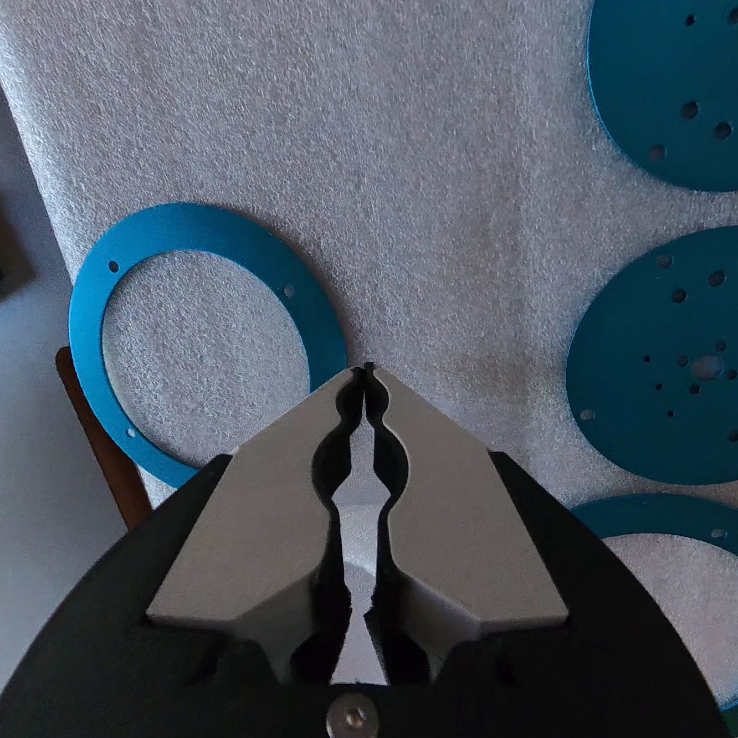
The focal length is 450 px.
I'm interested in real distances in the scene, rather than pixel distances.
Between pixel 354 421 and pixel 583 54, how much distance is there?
11.8 cm

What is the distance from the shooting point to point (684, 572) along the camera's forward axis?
0.510ft

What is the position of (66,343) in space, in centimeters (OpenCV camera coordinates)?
(-13.3, -0.9, 19.7)

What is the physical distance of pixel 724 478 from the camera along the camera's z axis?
5.66 inches

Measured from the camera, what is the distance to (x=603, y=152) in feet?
0.438

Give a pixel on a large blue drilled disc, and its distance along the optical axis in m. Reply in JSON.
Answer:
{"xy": [670, 52], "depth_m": 0.124}

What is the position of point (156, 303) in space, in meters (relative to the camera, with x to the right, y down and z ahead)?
(-0.083, -0.024, 0.178)

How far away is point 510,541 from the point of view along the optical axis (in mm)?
74

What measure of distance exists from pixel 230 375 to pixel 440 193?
10.2 cm

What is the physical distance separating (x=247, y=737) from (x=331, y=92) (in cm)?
16.0

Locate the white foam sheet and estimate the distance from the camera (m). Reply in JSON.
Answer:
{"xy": [382, 138], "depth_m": 0.146}

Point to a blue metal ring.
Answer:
(192, 224)

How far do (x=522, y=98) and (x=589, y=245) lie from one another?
0.046m

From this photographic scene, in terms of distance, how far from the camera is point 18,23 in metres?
0.163

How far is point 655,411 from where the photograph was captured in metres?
0.144

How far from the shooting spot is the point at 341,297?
0.161 meters

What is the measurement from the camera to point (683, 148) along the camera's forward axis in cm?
12.8
